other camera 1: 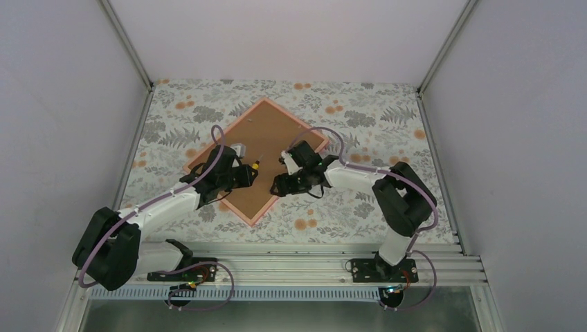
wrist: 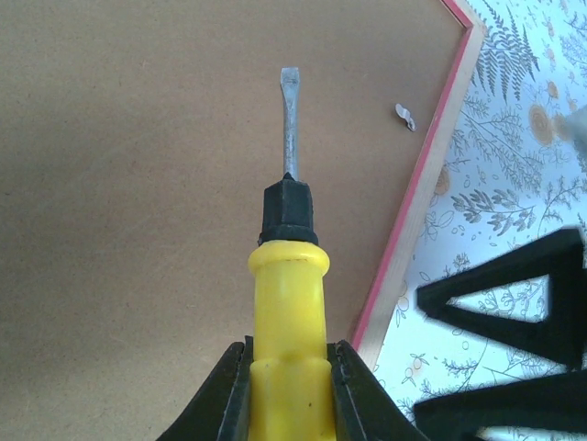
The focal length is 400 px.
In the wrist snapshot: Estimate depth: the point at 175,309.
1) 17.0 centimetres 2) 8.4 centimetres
1)
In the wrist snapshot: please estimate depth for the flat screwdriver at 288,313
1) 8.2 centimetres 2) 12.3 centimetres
1)
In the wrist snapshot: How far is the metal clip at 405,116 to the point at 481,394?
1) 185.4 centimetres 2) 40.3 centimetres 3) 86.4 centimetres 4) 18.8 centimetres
4)
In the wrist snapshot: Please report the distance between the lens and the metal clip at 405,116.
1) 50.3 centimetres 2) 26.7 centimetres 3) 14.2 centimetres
2)
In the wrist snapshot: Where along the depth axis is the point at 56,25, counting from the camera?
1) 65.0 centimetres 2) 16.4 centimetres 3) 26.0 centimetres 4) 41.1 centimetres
2)
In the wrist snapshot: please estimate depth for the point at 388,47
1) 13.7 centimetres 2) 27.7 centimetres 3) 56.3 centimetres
2)
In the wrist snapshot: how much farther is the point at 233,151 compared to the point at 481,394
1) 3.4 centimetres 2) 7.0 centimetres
2)
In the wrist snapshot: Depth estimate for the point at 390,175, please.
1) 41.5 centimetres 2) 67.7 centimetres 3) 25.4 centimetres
3)
